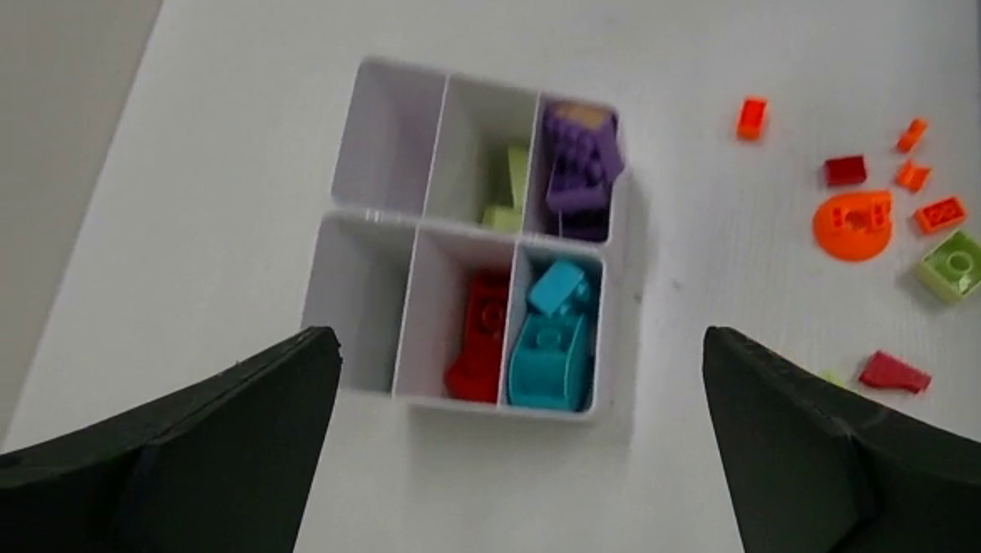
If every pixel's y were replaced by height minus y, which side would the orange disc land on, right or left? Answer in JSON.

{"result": "right"}

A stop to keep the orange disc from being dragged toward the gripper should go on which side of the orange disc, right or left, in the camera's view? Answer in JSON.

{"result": "left"}

